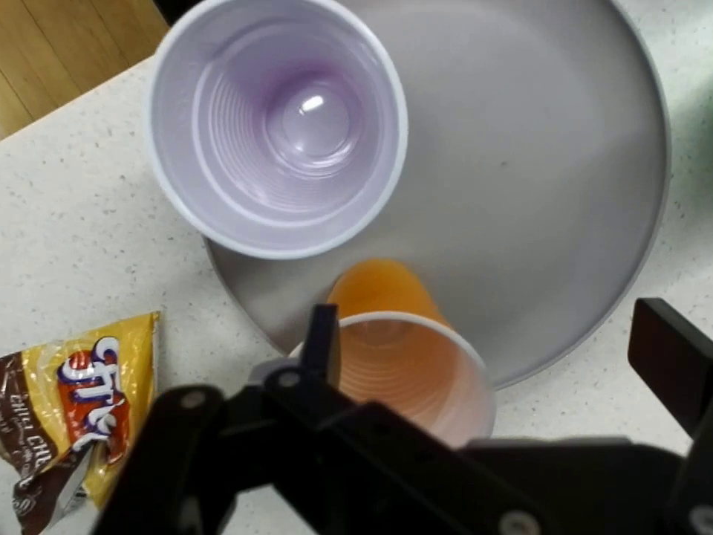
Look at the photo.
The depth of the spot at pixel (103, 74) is 45 in.
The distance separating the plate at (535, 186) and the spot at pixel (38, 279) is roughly 12 in.
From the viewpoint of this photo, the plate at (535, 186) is 12 in away.
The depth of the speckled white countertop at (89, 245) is 13 in.
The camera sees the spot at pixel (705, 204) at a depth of 12 in.
